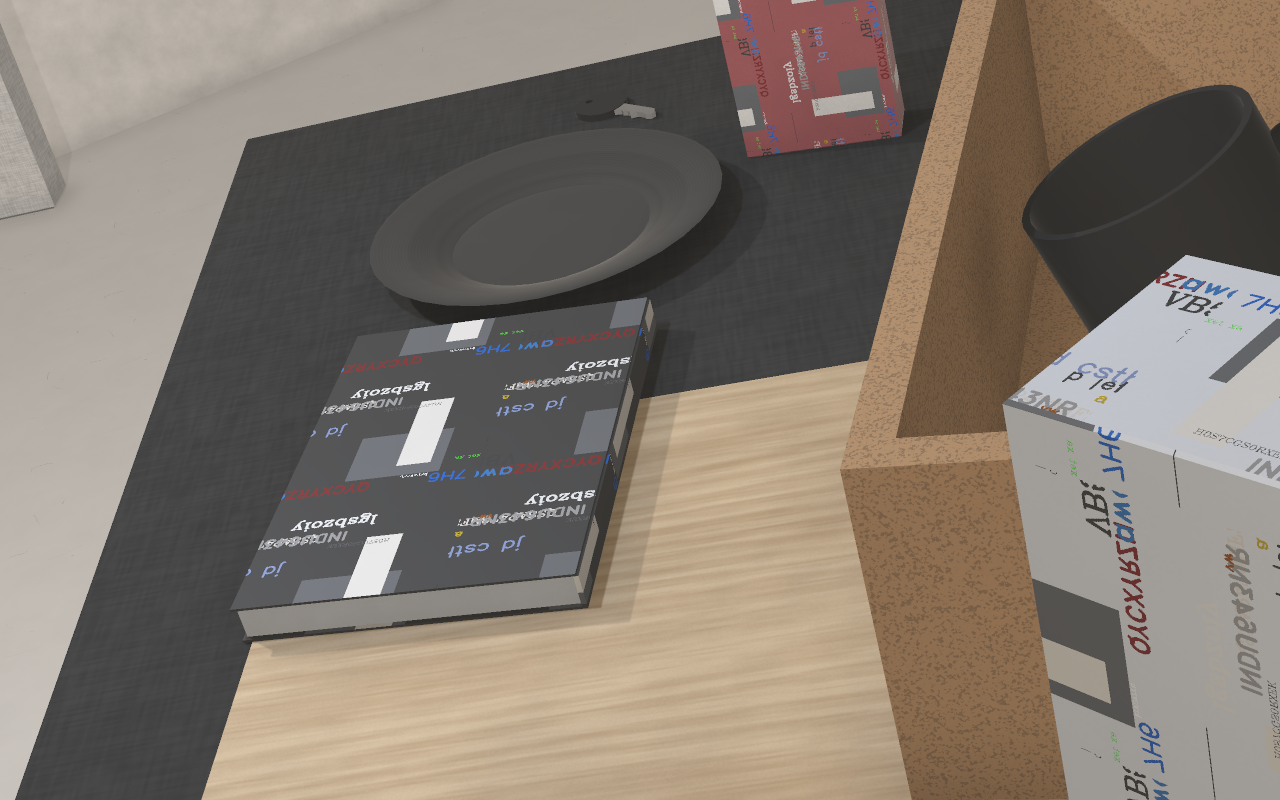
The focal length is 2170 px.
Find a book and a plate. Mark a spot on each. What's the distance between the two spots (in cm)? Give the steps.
Book: pixel (456, 476), depth ≈ 82.4 cm
Plate: pixel (545, 217), depth ≈ 102.6 cm
Offset in the image plane ≈ 11.8 cm
Depth offset = 102.6 - 82.4 = 20.2 cm
Total distance = sqrt(offset in the image plane^2 + depth offset^2) = sqrt(11.8^2 + 20.2^2) = 23.4 cm
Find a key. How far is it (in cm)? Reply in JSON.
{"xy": [609, 107], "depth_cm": 112.1}
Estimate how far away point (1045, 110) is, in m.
0.929
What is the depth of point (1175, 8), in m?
0.891
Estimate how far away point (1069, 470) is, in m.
0.387
